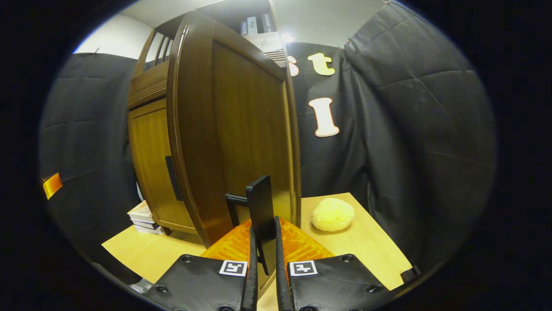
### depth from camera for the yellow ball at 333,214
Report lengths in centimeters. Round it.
52 centimeters.

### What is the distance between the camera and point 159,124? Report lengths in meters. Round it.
0.34 meters.

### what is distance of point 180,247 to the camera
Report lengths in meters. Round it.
0.42 meters.

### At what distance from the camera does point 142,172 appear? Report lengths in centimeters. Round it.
38 centimeters.

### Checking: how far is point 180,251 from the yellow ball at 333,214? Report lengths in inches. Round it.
25 inches.

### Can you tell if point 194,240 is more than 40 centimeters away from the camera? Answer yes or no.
Yes.

